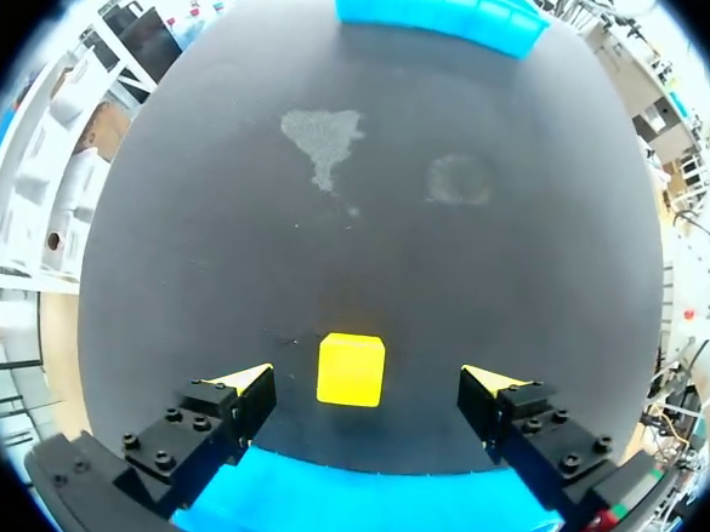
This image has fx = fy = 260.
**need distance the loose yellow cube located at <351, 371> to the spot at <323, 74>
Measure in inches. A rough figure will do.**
9 in

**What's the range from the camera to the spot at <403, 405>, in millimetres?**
134 mm

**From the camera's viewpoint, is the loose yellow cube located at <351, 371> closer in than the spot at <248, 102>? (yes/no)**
yes

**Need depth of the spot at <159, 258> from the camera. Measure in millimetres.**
152 mm

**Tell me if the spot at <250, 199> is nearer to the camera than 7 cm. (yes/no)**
no

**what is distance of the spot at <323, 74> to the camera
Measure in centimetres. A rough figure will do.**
17 cm

